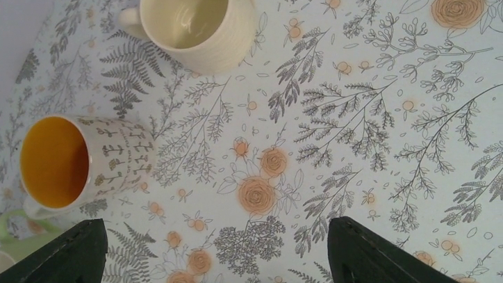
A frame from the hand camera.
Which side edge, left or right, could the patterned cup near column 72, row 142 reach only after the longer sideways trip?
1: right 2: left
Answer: 1: right
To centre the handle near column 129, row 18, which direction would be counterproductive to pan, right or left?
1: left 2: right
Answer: 2: right
